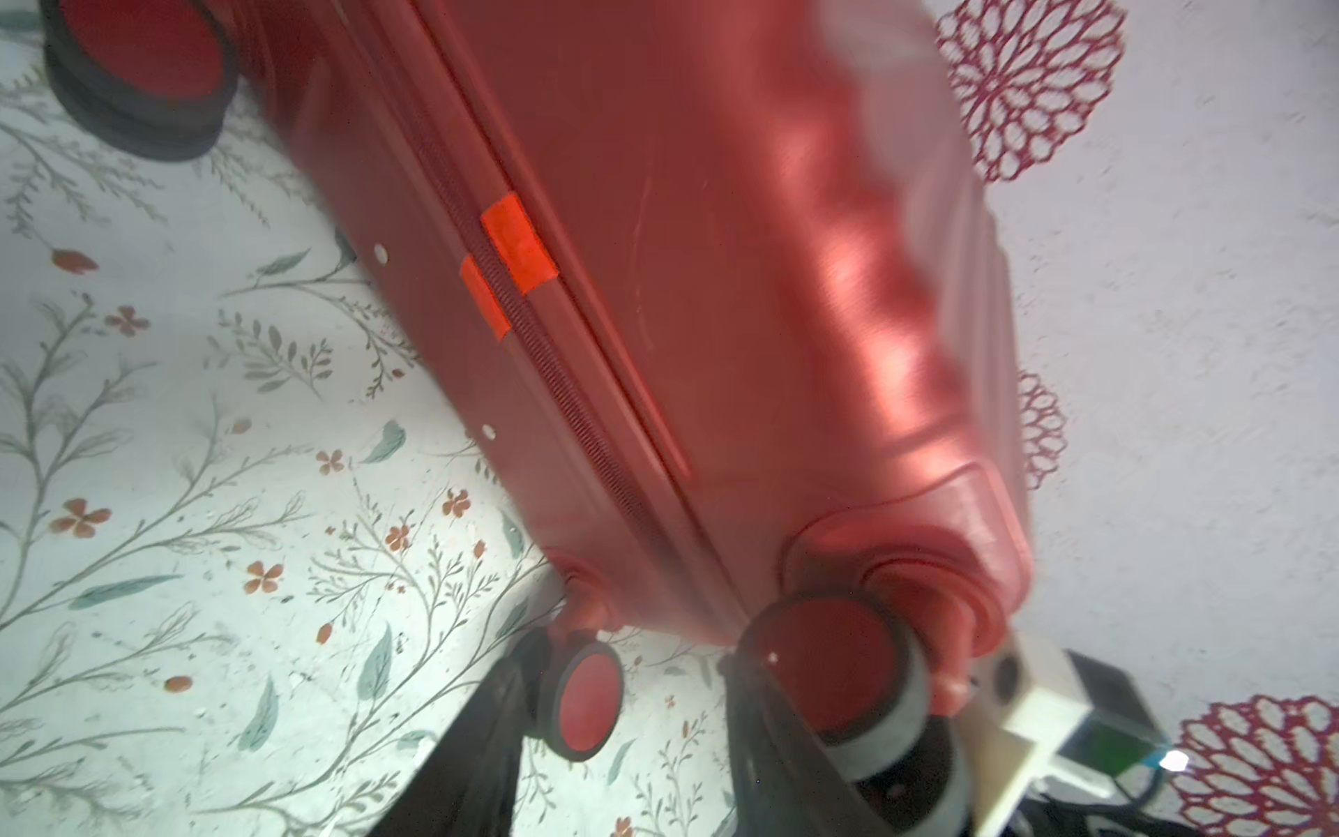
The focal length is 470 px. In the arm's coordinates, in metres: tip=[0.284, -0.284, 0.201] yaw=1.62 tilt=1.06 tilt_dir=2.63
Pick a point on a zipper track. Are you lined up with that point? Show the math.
Zipper track: pixel (434, 161)
Going straight down, the gripper lands at: (638, 679)
Offset right in the image ≈ -0.039 m
Offset up in the image ≈ 0.151 m
Image right, in the arm's axes = (cos(yaw), sin(yaw)) = (cos(1.62), sin(1.62)) = (-0.049, 0.999)
Image up, in the arm's axes = (-sin(yaw), cos(yaw)) = (-0.999, -0.049)
Move = offset right × image right + offset up × image up = -0.039 × (-0.049, 0.999) + 0.151 × (-0.999, -0.049) = (-0.149, -0.046) m
Goal = tip + move = (0.284, -0.284) + (-0.149, -0.046) = (0.135, -0.330) m
Distance to move = √((-0.149)² + (-0.046)²) = 0.156 m
Lined up (within 0.02 m)? 0.156 ≥ 0.02, so no
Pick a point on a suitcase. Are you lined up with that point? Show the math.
Suitcase: pixel (657, 204)
Going straight down, the gripper lands at: (638, 679)
Offset right in the image ≈ 0.006 m
Offset up in the image ≈ 0.116 m
Image right, in the arm's axes = (cos(yaw), sin(yaw)) = (cos(1.62), sin(1.62)) = (-0.049, 0.999)
Image up, in the arm's axes = (-sin(yaw), cos(yaw)) = (-0.999, -0.049)
Move = offset right × image right + offset up × image up = 0.006 × (-0.049, 0.999) + 0.116 × (-0.999, -0.049) = (-0.116, 0.000) m
Goal = tip + move = (0.284, -0.284) + (-0.116, 0.000) = (0.168, -0.284) m
Distance to move = √((-0.116)² + 0.000²) = 0.116 m
Lined up (within 0.02 m)? 0.116 ≥ 0.02, so no
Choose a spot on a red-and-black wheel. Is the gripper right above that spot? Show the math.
Red-and-black wheel: pixel (141, 62)
Going straight down, the gripper lands at: (638, 679)
Offset right in the image ≈ -0.125 m
Offset up in the image ≈ 0.191 m
Image right, in the arm's axes = (cos(yaw), sin(yaw)) = (cos(1.62), sin(1.62)) = (-0.049, 0.999)
Image up, in the arm's axes = (-sin(yaw), cos(yaw)) = (-0.999, -0.049)
Move = offset right × image right + offset up × image up = -0.125 × (-0.049, 0.999) + 0.191 × (-0.999, -0.049) = (-0.185, -0.134) m
Goal = tip + move = (0.284, -0.284) + (-0.185, -0.134) = (0.099, -0.418) m
Distance to move = √((-0.185)² + (-0.134)²) = 0.228 m
Lined up (within 0.02 m)? 0.228 ≥ 0.02, so no
